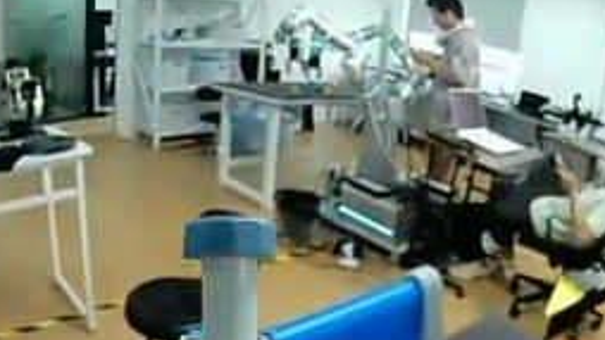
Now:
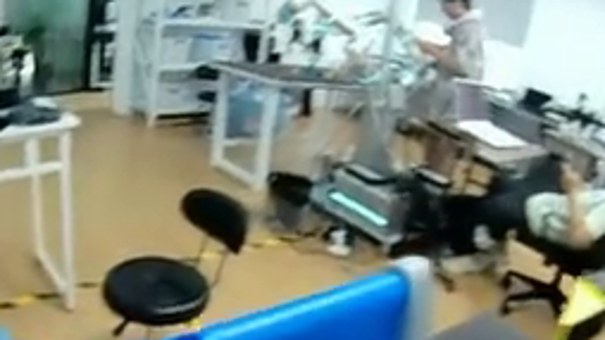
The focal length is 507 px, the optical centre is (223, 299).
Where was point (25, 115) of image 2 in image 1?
[39, 145]
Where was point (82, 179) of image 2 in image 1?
[94, 204]
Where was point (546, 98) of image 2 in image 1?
[543, 100]
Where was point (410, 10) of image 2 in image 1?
[403, 21]
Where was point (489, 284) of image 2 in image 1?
[498, 288]
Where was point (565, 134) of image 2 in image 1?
[563, 135]
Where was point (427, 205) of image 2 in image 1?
[432, 214]
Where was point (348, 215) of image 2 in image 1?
[357, 227]
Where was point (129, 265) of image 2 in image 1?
[149, 286]
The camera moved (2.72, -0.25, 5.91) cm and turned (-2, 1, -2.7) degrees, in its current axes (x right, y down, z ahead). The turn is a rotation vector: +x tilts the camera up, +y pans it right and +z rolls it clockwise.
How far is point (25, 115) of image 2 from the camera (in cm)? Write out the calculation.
In image 1: (39, 145)
Lens distortion: too large to triangulate
Depth by eye ≈ 154.8 cm
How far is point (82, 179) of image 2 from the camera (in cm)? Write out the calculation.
In image 1: (94, 204)
Lens distortion: too large to triangulate
Depth by eye ≈ 310.6 cm
